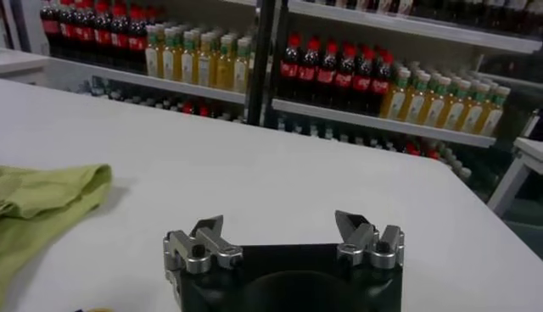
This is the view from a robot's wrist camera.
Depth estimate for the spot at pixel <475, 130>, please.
about 42.9 in
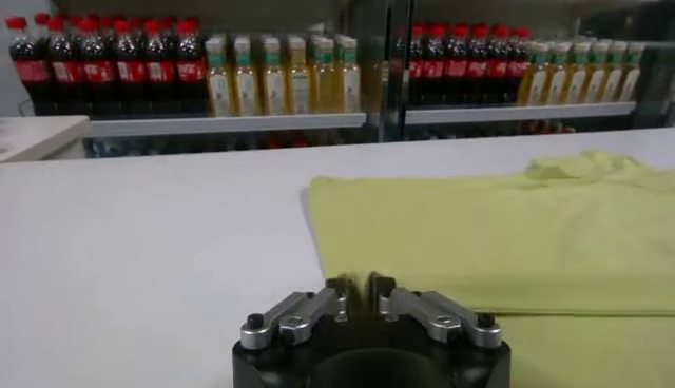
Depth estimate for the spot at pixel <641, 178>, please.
about 16.6 in
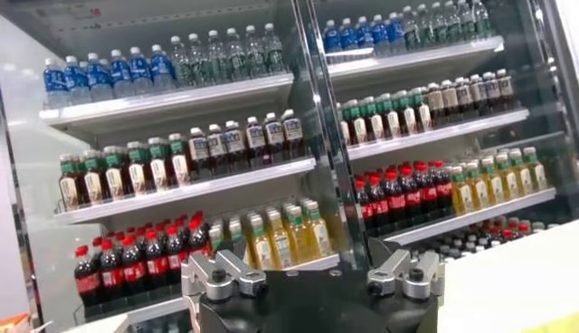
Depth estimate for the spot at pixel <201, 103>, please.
about 44.7 in
